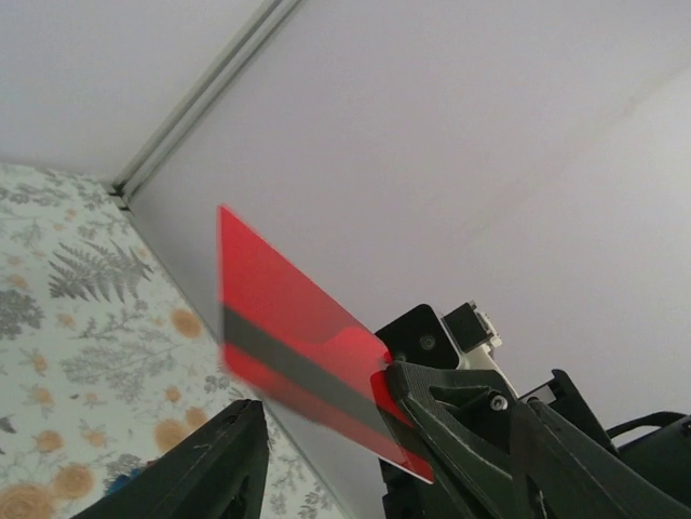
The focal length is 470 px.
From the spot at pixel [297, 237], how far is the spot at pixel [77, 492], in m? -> roughly 0.389 m
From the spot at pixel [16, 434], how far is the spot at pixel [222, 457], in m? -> roughly 0.407 m
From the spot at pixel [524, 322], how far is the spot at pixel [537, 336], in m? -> roughly 0.023 m
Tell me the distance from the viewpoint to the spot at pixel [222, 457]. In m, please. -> roughly 0.079 m
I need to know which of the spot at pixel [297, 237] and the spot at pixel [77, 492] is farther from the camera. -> the spot at pixel [297, 237]
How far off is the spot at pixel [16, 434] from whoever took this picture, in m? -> roughly 0.391 m
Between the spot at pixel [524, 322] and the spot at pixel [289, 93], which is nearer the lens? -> the spot at pixel [524, 322]
